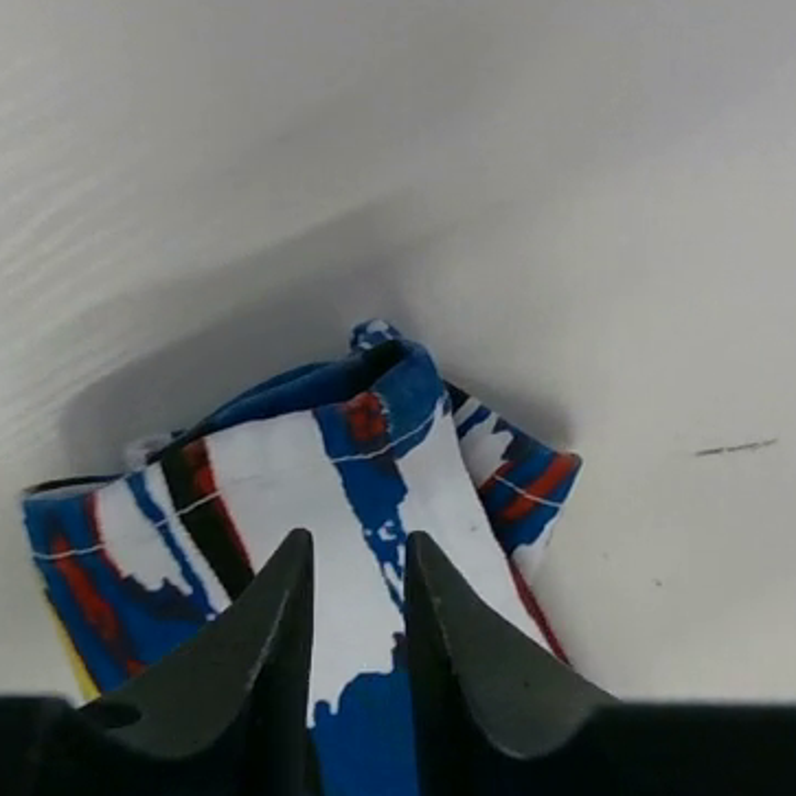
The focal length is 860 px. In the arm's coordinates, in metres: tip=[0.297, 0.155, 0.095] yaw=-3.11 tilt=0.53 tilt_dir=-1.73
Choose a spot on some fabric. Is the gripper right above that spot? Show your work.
Fabric: pixel (360, 450)
Spot straight below the gripper: (331, 444)
Gap right in the picture ~ 0.007 m
Gap up in the picture ~ -0.002 m
Picture right, in the arm's axes = (cos(yaw), sin(yaw)) = (cos(-3.11), sin(-3.11)) = (-1.000, -0.032)
Picture up, in the arm's axes = (-sin(yaw), cos(yaw)) = (0.032, -1.000)
Move = gap right * picture right + gap up * picture up = 0.007 * (-1.000, -0.032) + (-0.002) * (0.032, -1.000) = (-0.007, 0.002) m
New position = tip + move = (0.297, 0.155) + (-0.007, 0.002) = (0.290, 0.157) m
Distance to move = sqrt((-0.007)**2 + 0.002**2) = 0.007 m
Lined up (within 0.02 m)? 0.007 < 0.02, so yes
